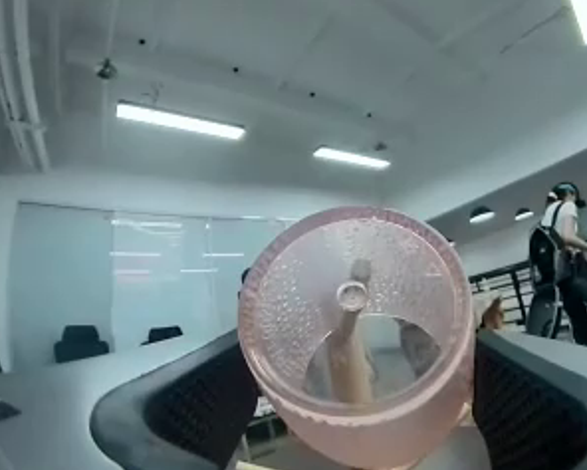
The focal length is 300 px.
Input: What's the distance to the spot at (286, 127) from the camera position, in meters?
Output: about 4.109 meters
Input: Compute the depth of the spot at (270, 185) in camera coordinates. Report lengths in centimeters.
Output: about 441.0 centimeters
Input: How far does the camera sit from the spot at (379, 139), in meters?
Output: about 4.524 meters
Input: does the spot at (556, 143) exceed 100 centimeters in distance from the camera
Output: yes
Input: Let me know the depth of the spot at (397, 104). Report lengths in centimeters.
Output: about 384.5 centimeters
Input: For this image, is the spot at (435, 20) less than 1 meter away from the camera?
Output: no
